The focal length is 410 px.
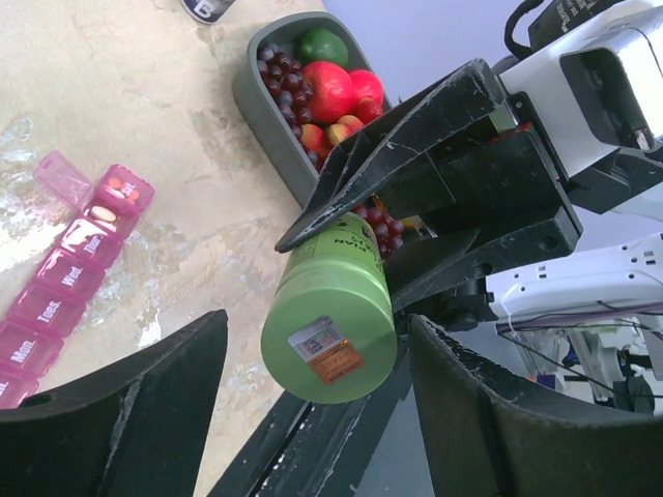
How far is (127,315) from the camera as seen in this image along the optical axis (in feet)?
1.089

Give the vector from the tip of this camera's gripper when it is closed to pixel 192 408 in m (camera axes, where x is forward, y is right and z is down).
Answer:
(-0.040, -0.031, 0.018)

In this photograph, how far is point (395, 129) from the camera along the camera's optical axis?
7.15 inches

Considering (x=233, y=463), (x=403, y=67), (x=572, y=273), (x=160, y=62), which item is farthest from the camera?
(x=403, y=67)

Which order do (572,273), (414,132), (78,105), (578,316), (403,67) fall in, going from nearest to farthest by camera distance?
1. (414,132)
2. (78,105)
3. (572,273)
4. (403,67)
5. (578,316)

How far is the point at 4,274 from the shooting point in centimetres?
27.8

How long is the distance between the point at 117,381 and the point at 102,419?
15mm

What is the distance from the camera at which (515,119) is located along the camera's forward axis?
0.594 feet

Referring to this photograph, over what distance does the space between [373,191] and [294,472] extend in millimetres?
343

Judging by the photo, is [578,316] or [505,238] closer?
[505,238]

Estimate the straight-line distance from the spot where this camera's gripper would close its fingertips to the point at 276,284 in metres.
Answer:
0.316

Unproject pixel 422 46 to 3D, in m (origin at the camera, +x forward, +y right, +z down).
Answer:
(0.688, 0.144, -0.353)

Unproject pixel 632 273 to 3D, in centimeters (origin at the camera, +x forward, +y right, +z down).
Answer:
(42.3, 31.2, 2.3)

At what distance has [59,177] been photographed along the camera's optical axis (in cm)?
28.9

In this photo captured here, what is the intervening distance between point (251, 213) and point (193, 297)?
12.1cm

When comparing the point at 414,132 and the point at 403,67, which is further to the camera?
the point at 403,67

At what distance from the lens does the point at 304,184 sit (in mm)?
483

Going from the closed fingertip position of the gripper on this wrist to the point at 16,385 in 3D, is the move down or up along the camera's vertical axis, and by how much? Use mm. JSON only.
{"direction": "down", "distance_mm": 60}

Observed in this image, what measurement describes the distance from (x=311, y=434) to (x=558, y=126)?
1.264 ft

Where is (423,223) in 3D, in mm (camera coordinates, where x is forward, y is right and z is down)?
(248, 52, -18)

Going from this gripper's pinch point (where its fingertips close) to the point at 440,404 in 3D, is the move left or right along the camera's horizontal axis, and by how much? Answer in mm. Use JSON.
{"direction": "right", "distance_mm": 33}

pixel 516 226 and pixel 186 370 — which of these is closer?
pixel 186 370

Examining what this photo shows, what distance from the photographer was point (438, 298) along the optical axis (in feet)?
1.808

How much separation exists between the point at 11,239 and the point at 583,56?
35.7 cm

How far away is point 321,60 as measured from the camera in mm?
543

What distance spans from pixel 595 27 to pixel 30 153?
1.212ft

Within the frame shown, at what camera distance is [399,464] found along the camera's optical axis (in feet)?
1.739
